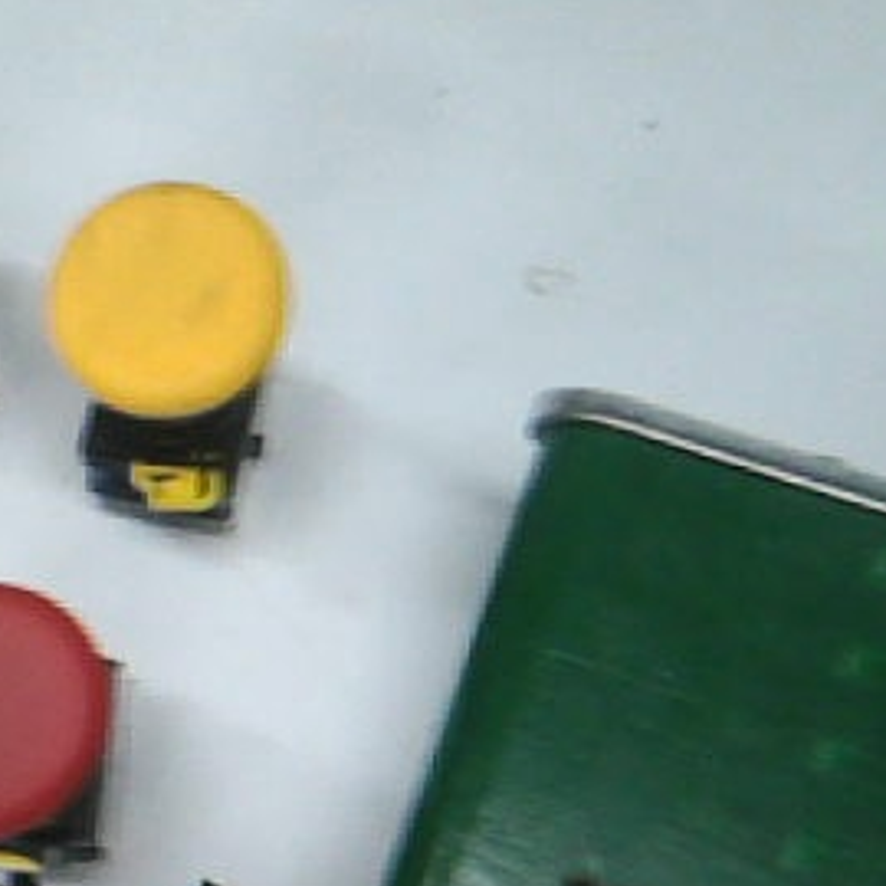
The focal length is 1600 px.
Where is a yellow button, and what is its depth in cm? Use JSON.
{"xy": [172, 283], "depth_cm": 24.7}
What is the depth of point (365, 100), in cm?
33.5
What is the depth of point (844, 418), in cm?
32.2
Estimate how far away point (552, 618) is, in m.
0.244
